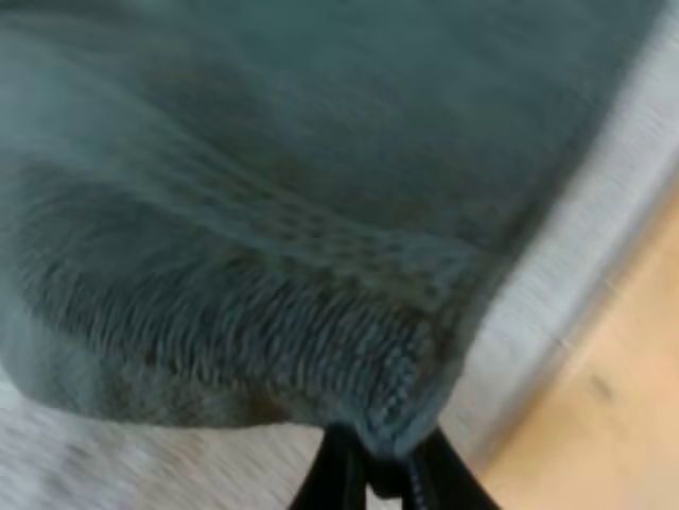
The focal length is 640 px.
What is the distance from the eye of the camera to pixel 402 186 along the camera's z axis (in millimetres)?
140

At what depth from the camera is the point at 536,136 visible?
0.476 feet

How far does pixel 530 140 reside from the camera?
14.5 cm
